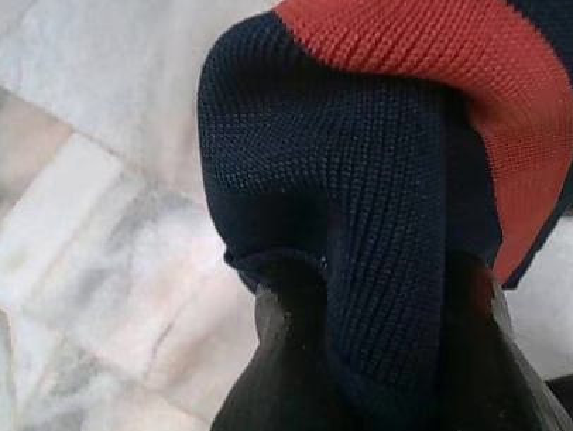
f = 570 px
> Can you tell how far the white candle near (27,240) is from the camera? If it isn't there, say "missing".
missing
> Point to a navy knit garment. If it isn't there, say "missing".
(412,133)
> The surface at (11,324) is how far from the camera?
88.1 centimetres.
